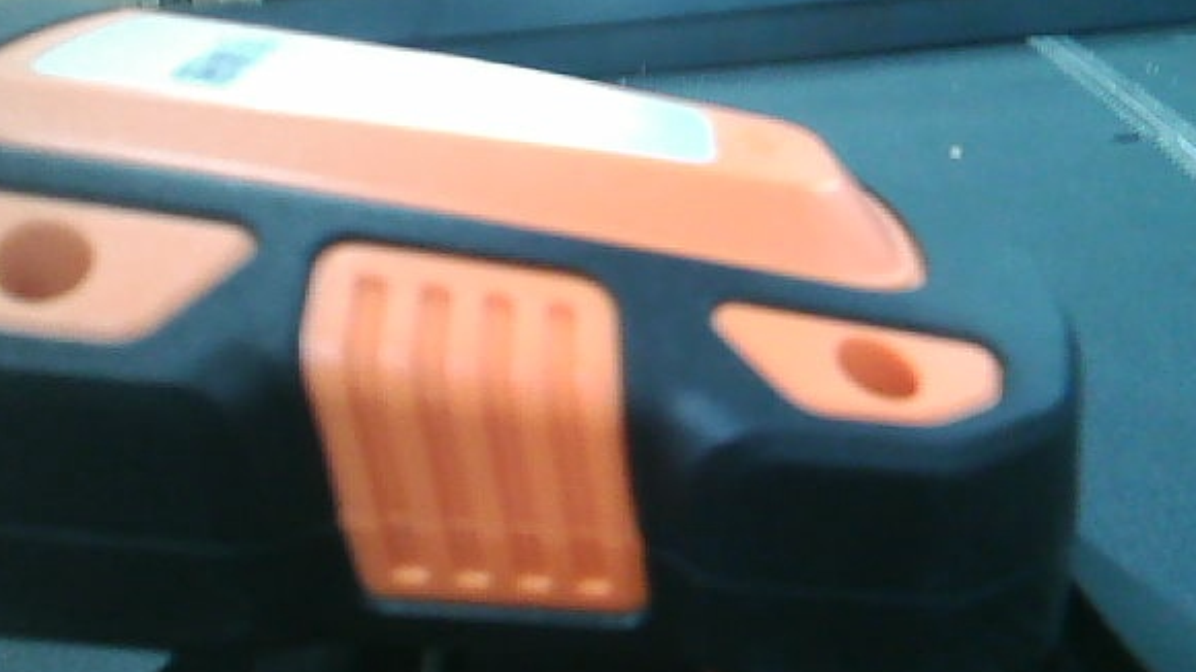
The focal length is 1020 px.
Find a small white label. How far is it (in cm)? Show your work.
Pixel: (163, 54)
Edge pixels: (73, 40), (713, 136)
Span in pixels = √((713 - 73)² + (136 - 40)²) = 647 px
Physical span ≈ 5.2 cm
Depth = focal length × physical span / span in pixels = 1020 × 5.2 / 647 = 8.2 cm
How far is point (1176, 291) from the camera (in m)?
0.404
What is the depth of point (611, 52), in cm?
76.1
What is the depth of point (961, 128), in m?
0.592
